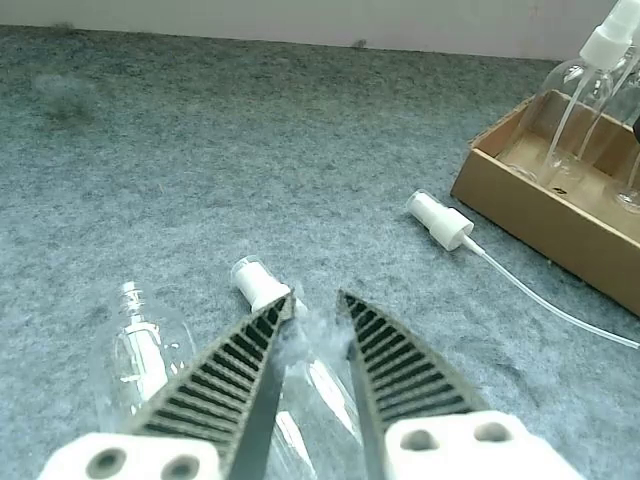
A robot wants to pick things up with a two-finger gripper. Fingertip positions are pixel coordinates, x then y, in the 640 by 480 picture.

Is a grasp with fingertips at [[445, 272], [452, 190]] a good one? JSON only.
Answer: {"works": false, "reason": "blocked"}

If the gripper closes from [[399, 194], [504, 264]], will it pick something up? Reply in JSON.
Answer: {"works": true}

